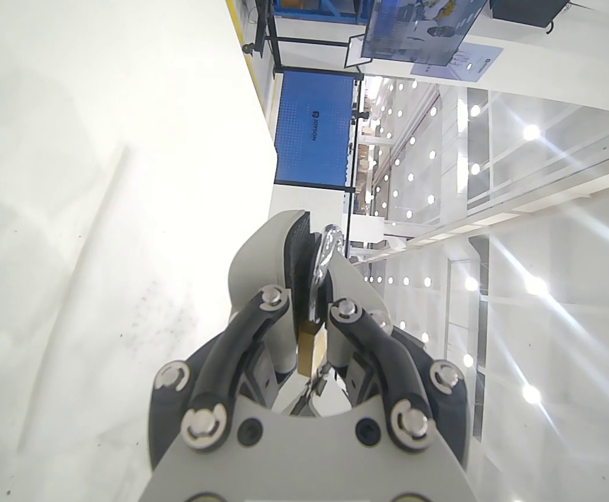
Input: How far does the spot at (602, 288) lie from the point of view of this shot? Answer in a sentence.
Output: The estimated depth of the spot at (602, 288) from the camera is 4.61 m.
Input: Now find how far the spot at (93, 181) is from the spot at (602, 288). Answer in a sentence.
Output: Between the spot at (602, 288) and the spot at (93, 181), the distance is 7.14 m.
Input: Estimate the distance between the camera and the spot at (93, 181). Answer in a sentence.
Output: From the viewpoint of this photo, the spot at (93, 181) is 0.17 m away.
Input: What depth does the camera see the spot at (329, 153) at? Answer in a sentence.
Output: From the lens, the spot at (329, 153) is about 3.28 m away.
